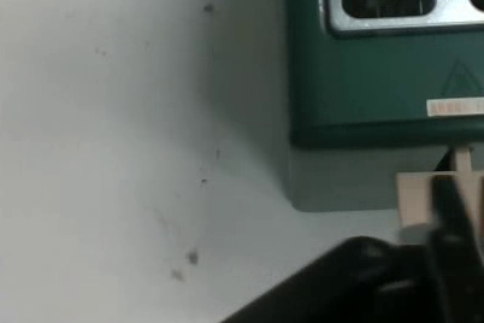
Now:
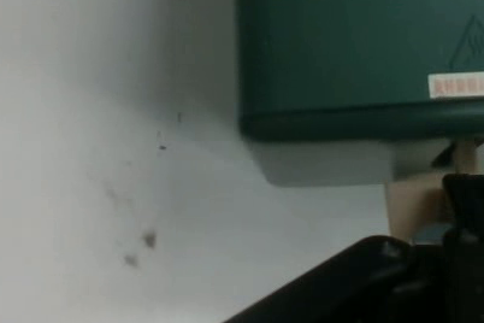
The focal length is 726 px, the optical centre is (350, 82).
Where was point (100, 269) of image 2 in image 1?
[151, 283]
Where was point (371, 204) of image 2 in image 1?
[377, 228]
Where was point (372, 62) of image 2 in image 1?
[386, 91]
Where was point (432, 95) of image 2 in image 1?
[429, 114]
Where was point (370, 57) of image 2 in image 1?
[384, 87]
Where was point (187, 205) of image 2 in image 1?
[223, 229]
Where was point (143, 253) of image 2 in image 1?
[187, 269]
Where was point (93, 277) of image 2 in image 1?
[145, 290]
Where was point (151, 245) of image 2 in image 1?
[194, 262]
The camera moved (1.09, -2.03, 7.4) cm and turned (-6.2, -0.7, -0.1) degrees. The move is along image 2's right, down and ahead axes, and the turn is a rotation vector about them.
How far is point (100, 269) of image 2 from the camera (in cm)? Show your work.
Match in image 1: (151, 283)
Lens distortion: small
With the camera's turn undone = (151, 283) rotated by (6.2, 0.7, 0.1) degrees = (165, 200)
Shift in y = 200 - 269 = -69 px
Pixels from centre = 200 - 82 = 118 px
Depth = (focal length * move down - pixels from centre * move ahead) / shift = (726 * (-2.03) - 118 * 7.4) / (-69) = (-1473.78 - 873.2) / (-69) = -2346.98 / (-69) = 34.0 cm
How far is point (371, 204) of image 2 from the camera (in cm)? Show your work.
Match in image 1: (377, 228)
Lens distortion: small
With the camera's turn undone = (377, 228) rotated by (6.2, 0.7, 0.1) degrees = (385, 148)
Shift in y = 148 - 204 = -56 px
Pixels from centre = 148 - 82 = 66 px
Depth = (focal length * move down - pixels from centre * move ahead) / shift = (726 * (-2.03) - 66 * 7.4) / (-56) = (-1473.78 - 488.4) / (-56) = -1962.18 / (-56) = 35.0 cm
